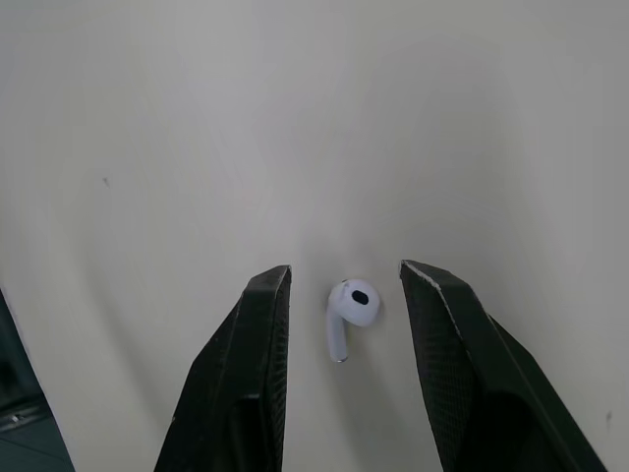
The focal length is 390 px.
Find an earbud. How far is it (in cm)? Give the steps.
Position in the image: (355, 300)
Edges: (327, 340), (368, 284)
Span in pixels = sqrt((368 - 327)**2 + (340 - 284)**2) = 69 px
Physical span ~ 2.4 cm
Distance from the camera = focal length * physical span / span in pixels = 390 * 2.4 / 69 = 13.6 cm
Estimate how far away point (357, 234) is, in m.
0.133
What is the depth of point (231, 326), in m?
0.072
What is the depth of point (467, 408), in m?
0.062
